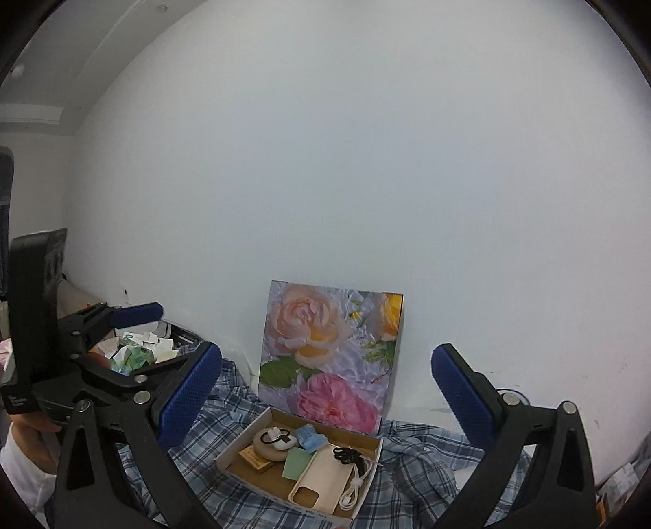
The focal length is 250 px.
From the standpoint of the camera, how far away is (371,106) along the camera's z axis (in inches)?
19.10

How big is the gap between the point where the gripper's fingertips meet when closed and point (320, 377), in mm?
410

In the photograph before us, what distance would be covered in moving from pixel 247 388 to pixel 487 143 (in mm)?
812

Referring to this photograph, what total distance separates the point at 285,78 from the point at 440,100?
426 millimetres

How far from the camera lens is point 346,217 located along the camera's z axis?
534 mm

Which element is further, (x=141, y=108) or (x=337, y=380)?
(x=141, y=108)

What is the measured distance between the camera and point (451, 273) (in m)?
0.471

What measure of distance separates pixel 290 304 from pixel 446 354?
47.7 centimetres

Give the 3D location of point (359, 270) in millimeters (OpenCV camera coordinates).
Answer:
(74, -3, 535)

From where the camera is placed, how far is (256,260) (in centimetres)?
62.0

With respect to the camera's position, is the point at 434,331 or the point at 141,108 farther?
the point at 141,108

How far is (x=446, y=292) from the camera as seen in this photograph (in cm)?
47.9

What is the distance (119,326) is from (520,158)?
0.725m

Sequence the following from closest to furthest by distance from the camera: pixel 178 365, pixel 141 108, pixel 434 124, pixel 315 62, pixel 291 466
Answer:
pixel 178 365, pixel 291 466, pixel 434 124, pixel 315 62, pixel 141 108

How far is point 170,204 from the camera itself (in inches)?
28.71

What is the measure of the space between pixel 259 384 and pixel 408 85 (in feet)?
2.647

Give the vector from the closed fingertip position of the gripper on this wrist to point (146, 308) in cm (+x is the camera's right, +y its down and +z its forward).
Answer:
(-17.1, -0.2, 6.3)

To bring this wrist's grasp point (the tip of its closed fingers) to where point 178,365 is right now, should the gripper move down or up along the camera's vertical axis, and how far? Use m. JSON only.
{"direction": "down", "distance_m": 0.020}

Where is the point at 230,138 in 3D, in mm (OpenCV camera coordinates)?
(-276, -393, 621)

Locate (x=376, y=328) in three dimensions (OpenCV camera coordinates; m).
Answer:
(0.099, 0.110, 0.470)

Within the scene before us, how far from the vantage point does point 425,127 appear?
0.453 meters

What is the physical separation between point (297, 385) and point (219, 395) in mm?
179

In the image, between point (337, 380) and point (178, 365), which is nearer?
point (178, 365)

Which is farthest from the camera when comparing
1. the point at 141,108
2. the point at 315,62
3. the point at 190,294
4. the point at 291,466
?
the point at 141,108

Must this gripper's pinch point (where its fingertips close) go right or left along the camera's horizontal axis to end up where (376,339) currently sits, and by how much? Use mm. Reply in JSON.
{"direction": "right", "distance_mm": 99}

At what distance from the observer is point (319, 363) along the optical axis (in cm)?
50.0

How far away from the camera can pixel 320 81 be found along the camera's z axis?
0.516 m
